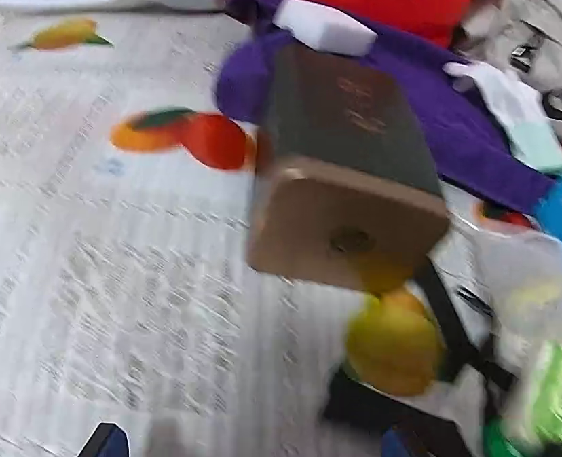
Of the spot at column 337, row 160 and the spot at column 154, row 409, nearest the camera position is the spot at column 154, row 409.
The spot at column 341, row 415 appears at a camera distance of 15.6 cm.
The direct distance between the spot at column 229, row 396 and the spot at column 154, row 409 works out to 3.0 cm.
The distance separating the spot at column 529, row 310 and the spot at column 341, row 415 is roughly 12.5 cm.
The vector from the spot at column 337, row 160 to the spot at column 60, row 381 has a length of 13.5 cm.
